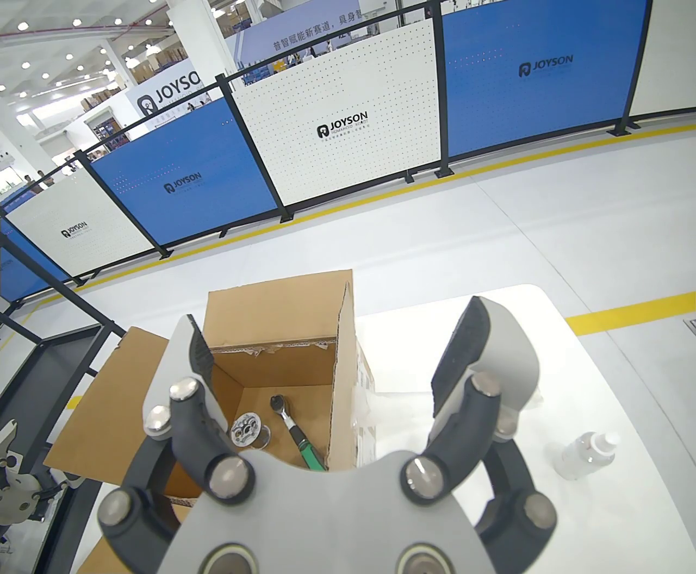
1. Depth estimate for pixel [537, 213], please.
1.552 m
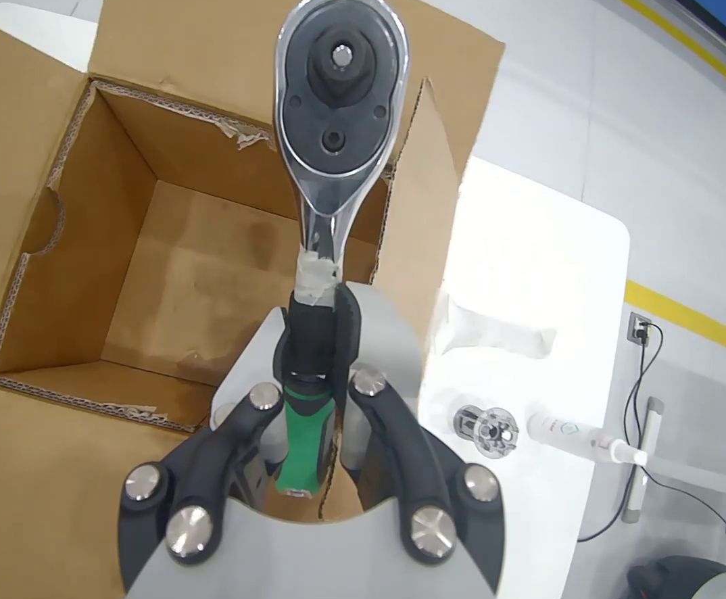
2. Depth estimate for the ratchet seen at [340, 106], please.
0.094 m
